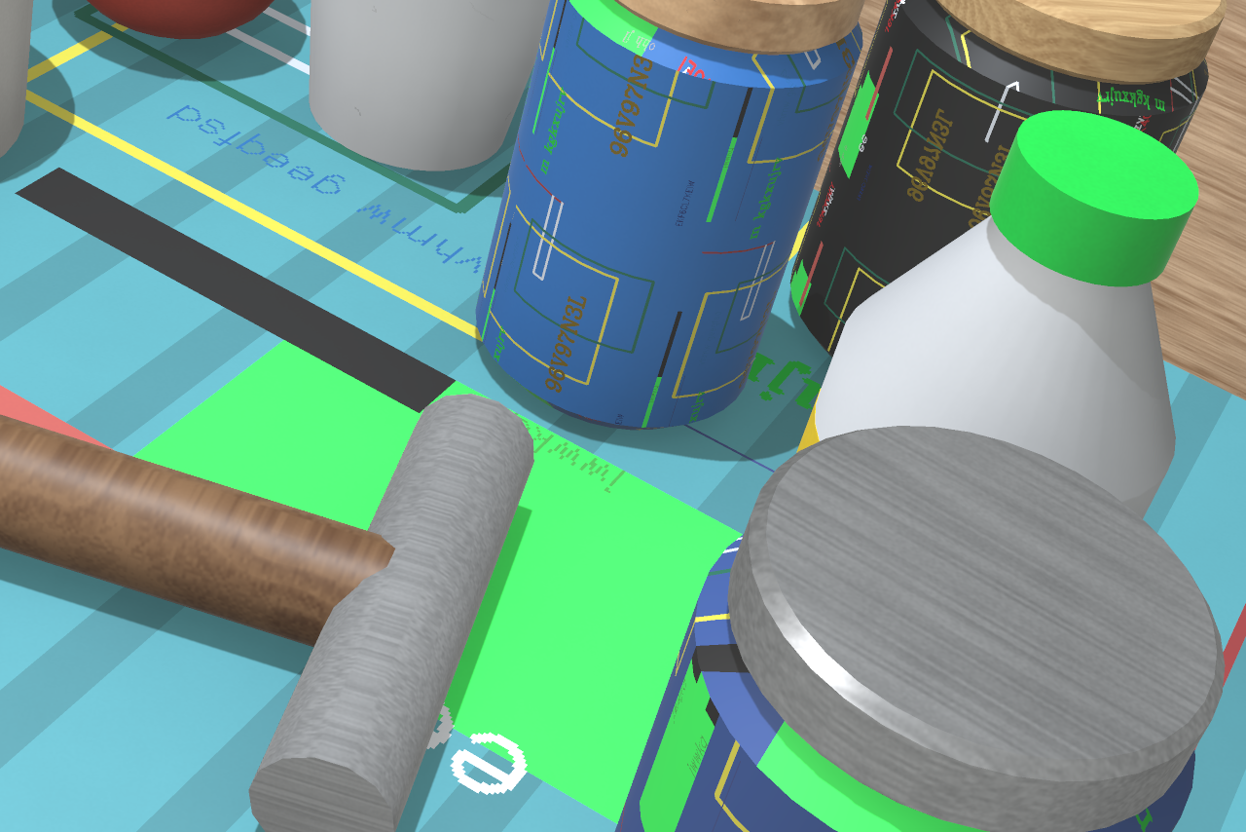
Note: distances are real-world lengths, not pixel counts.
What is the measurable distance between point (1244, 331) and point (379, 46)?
1.711 feet

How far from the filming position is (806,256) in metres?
0.551

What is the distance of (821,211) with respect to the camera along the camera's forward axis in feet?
1.784

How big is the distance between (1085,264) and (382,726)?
0.148 metres

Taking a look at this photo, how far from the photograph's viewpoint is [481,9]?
0.539m

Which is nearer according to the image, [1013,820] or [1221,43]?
[1013,820]

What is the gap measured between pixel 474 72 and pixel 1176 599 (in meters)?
0.291

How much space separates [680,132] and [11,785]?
0.185m

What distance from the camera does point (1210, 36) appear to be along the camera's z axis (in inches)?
19.41

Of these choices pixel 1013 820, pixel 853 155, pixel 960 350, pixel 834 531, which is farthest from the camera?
pixel 853 155

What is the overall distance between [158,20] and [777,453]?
0.659 ft

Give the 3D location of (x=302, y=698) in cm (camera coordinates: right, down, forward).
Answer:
(-5.8, 5.1, 39.5)

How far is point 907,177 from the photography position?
0.509m

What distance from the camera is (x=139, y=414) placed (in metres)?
0.476

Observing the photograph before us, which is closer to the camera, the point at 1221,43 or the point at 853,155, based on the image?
the point at 853,155

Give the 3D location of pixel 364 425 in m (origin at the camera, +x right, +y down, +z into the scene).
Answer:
(-0.058, 0.002, 0.491)

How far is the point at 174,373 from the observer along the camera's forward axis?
1.604 feet

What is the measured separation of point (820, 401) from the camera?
37.8cm

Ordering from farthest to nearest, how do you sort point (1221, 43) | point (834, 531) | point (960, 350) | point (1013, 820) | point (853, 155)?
point (1221, 43) > point (853, 155) > point (960, 350) > point (834, 531) > point (1013, 820)

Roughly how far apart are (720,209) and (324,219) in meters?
0.125

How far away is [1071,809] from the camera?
287mm

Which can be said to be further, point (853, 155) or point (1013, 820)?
point (853, 155)

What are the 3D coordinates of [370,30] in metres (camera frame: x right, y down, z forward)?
(-0.063, -0.096, 0.546)
